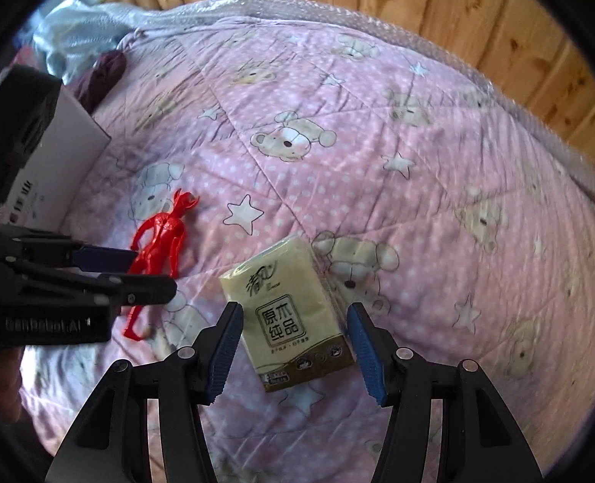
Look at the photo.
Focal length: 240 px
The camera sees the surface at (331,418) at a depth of 11.6 cm.
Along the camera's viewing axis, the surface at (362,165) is 16.9 cm out.
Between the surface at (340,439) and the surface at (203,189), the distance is 20.5 cm.
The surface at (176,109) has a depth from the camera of 20.8 cm.
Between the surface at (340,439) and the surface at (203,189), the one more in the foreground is the surface at (340,439).
